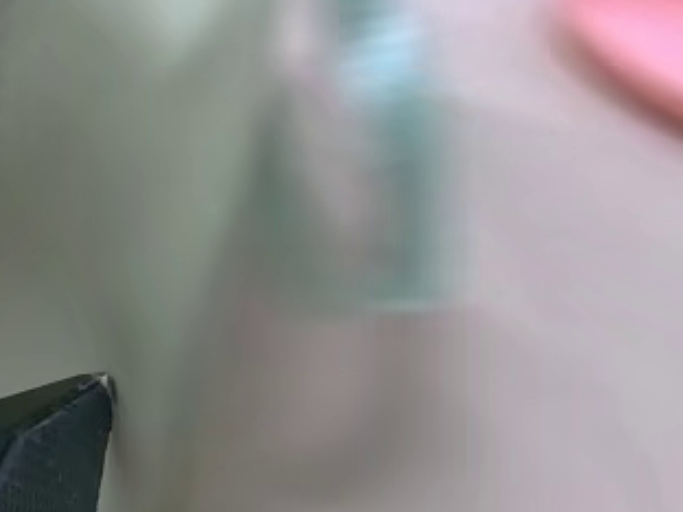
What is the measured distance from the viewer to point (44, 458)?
3.09 inches

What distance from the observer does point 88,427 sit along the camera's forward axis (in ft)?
0.297

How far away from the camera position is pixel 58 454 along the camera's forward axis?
82mm

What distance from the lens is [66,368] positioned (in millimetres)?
106
